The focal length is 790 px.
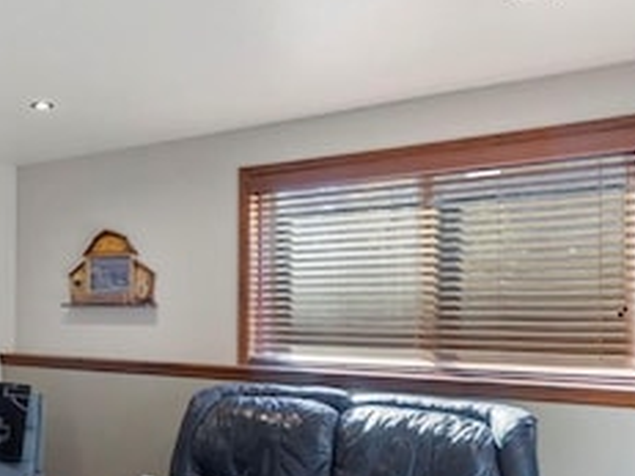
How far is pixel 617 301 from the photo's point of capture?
12.2 feet

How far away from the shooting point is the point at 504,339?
389 cm

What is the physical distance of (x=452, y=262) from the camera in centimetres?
403

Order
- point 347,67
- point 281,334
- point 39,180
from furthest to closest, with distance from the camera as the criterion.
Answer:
point 39,180, point 281,334, point 347,67

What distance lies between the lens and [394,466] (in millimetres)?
3304

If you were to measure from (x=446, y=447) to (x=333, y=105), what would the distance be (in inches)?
69.5

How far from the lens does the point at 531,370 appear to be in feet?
12.5

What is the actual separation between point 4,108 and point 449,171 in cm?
217

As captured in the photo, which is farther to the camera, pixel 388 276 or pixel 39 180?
pixel 39 180

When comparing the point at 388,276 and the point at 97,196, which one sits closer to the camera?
the point at 388,276

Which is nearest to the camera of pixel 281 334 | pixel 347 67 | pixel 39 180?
pixel 347 67

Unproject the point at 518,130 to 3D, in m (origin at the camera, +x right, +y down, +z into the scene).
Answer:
(0.81, -0.43, 3.90)

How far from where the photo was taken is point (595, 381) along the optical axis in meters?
3.67

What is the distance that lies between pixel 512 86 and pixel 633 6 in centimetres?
84

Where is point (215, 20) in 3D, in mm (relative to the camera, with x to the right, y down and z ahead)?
(-382, -756, 2926)

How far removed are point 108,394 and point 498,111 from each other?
102 inches

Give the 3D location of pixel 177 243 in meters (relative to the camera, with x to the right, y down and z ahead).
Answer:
(-0.83, 0.03, 4.64)

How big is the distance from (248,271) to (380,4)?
1859 mm

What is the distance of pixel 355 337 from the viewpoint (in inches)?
165

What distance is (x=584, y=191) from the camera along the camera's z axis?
3809mm

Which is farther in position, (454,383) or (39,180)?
(39,180)

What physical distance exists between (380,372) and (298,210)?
98 centimetres

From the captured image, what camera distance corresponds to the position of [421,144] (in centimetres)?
408
